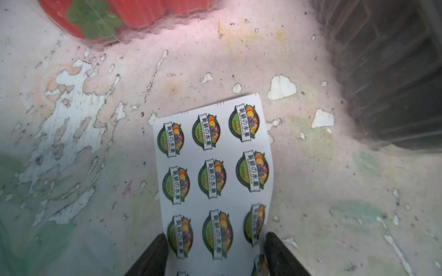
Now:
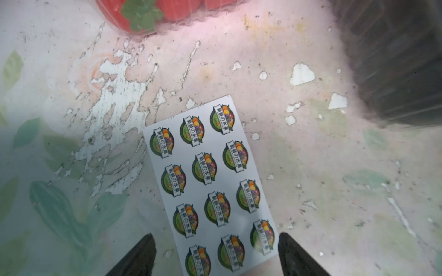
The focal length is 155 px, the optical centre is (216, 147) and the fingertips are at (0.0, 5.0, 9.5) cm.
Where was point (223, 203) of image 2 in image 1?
[186, 232]
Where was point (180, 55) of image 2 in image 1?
[145, 66]
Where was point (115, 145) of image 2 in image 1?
[65, 165]
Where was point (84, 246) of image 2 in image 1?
out of view
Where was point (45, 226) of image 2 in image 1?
out of view
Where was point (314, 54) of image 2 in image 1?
[296, 65]
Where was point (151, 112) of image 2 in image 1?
[108, 128]
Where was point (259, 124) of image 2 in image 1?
[230, 144]
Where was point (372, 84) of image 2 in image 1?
[362, 99]
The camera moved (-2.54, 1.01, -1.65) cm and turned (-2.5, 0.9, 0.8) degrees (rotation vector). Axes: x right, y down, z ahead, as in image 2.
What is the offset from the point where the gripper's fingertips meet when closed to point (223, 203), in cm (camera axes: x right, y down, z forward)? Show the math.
In image 1: (186, 232)
Lens distortion: small
With the camera's turn undone = (186, 232) rotated by (2.5, -0.9, -0.8) degrees = (185, 224)
Shift in x = 185 - 223 = -38 px
Pixels from centre = 185 - 216 = -31 px
Depth = (focal length * move right - pixels from centre * move ahead) / shift = (155 * (-2.54) - (-31) * (-1.65)) / (-38) = (-393.7 - 51.15) / (-38) = -444.85 / (-38) = 11.7 cm
Right of the camera ≈ 0.5 cm
Down from the camera ≈ 3.9 cm
From the fingertips = (right, down, depth) - fingertips = (0.5, 3.9, 11.7) - (0.0, 5.0, 9.5) = (0.5, -1.1, 2.2) cm
Between the fingers? no
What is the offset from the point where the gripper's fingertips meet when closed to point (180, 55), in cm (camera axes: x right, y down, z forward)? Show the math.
In image 1: (145, 66)
Lens distortion: small
With the camera's turn undone = (145, 66) rotated by (2.5, -0.9, -0.8) degrees = (139, 58)
Shift in x = 139 - 180 = -41 px
Pixels from centre = 139 - 216 = -77 px
Depth = (focal length * move right - pixels from centre * move ahead) / shift = (155 * (-2.54) - (-77) * (-1.65)) / (-41) = (-393.7 - 127.05) / (-41) = -520.75 / (-41) = 12.7 cm
Right of the camera ≈ -3.0 cm
Down from the camera ≈ -7.1 cm
From the fingertips = (right, down, depth) - fingertips = (-3.0, -7.1, 12.7) - (0.0, 5.0, 9.5) = (-3.0, -12.1, 3.2) cm
Between the fingers? no
